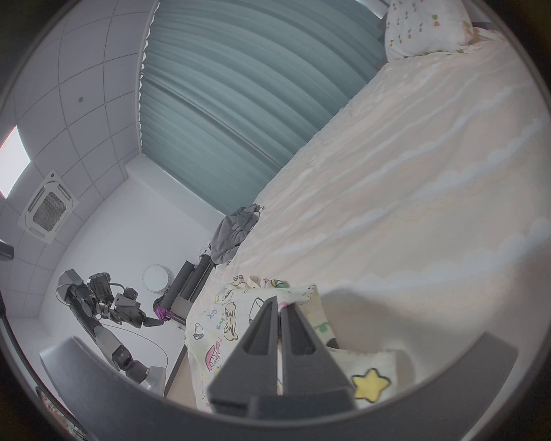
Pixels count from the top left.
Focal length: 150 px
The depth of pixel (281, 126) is 50.9 inches.
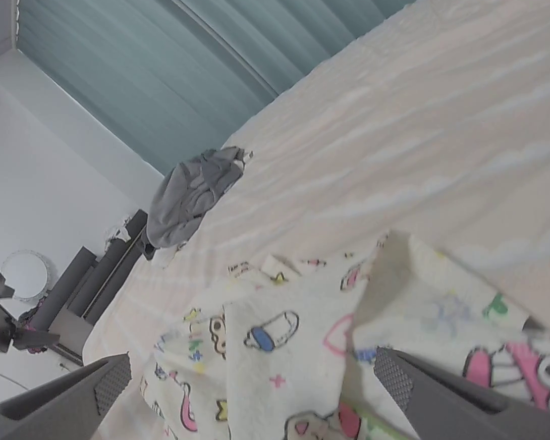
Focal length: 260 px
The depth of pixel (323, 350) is 4.6 inches.
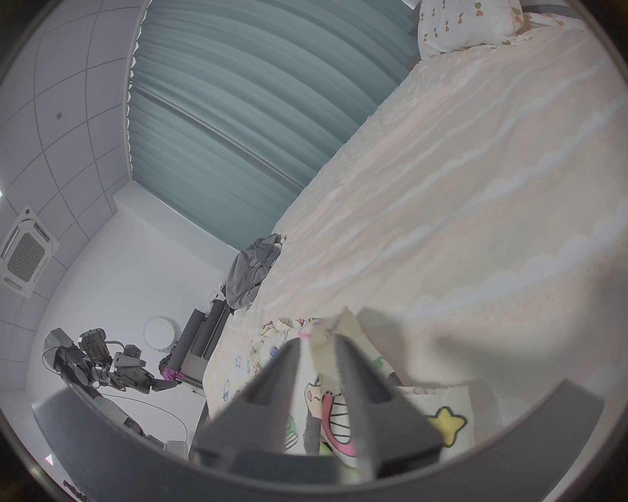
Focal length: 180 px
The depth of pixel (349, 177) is 18.7 inches.
